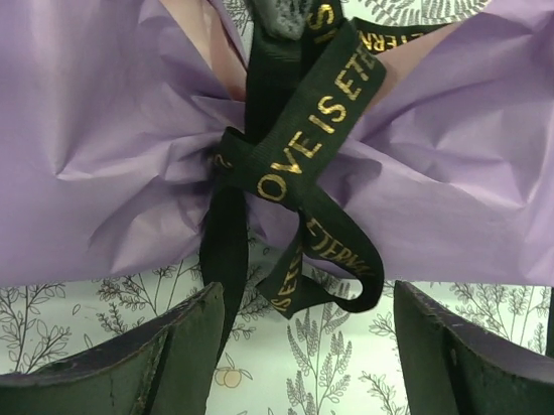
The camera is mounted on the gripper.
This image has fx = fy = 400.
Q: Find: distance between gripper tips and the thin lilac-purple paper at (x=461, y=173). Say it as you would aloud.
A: Seven centimetres
